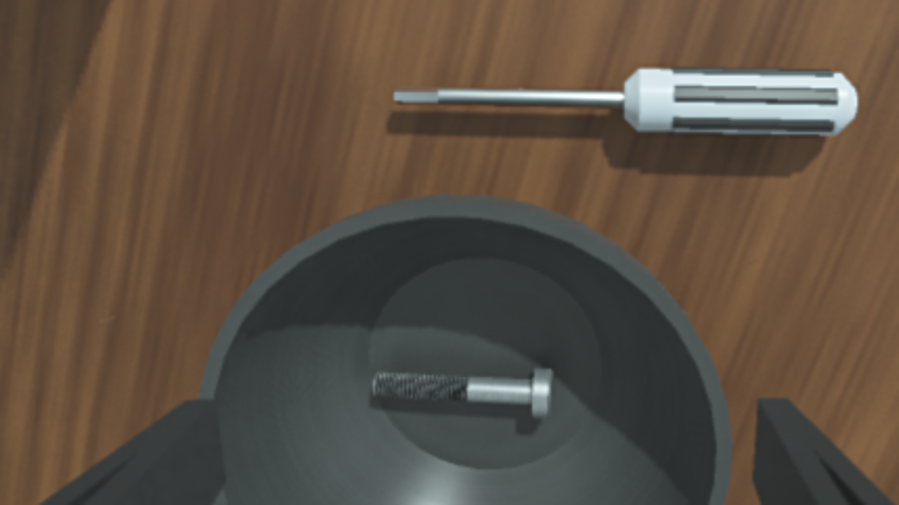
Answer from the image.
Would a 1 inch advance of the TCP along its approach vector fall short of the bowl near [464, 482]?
Yes.
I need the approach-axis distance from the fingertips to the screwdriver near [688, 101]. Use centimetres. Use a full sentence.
Ignoring sideways offset, the screwdriver near [688, 101] is ahead of the fingertips along the approach axis by 6.6 centimetres.
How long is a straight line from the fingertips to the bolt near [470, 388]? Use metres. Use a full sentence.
Measured at the fingertips, my distance to the bolt near [470, 388] is 0.078 metres.
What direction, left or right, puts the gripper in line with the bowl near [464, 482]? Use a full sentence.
The bowl near [464, 482] lies to the gripper's left.
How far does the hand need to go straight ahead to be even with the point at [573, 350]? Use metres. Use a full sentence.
In the gripper's forward direction, the gap from the tips to the point at [573, 350] measures 0.077 metres.
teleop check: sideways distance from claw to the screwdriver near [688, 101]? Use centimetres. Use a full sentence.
Centering the tool tip on the screwdriver near [688, 101] calls for a sideways translation of 3.7 centimetres to the right.
